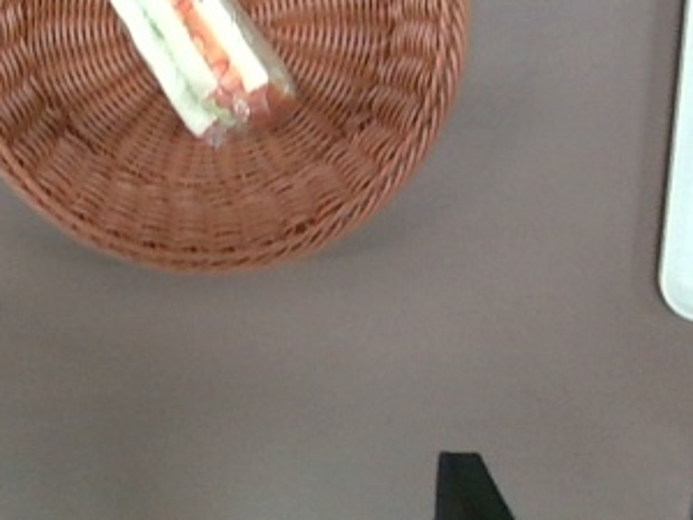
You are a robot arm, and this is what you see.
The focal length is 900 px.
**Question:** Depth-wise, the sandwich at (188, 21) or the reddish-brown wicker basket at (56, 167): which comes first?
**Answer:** sandwich

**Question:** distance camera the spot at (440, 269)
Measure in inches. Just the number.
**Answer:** 24.1

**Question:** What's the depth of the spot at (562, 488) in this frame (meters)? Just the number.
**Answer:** 0.686

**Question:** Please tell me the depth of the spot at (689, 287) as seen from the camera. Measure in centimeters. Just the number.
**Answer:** 63.0

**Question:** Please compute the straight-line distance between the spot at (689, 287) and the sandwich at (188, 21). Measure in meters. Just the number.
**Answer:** 0.387

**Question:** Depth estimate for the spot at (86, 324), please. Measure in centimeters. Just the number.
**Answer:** 60.3

